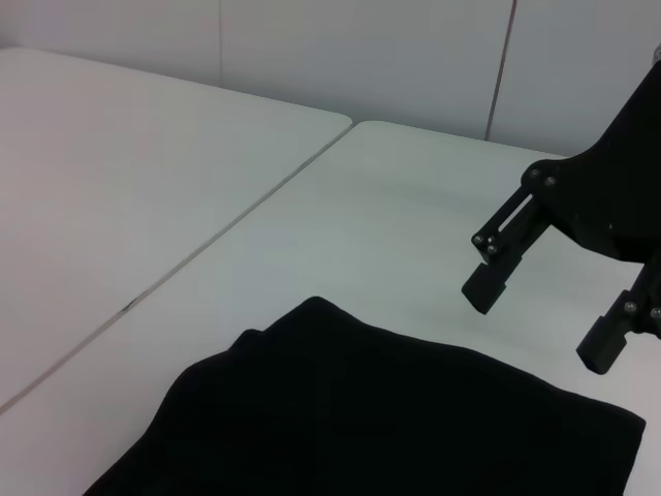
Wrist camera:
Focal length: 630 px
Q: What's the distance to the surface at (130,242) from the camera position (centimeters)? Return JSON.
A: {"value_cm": 51.6}
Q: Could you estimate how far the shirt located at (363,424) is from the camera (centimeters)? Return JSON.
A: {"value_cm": 35.7}
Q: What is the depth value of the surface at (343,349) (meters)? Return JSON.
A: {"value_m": 0.406}
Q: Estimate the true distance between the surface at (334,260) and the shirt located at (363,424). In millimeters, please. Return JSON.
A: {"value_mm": 182}
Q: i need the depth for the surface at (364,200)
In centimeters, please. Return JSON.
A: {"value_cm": 60.9}
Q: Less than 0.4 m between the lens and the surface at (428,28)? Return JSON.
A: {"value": false}
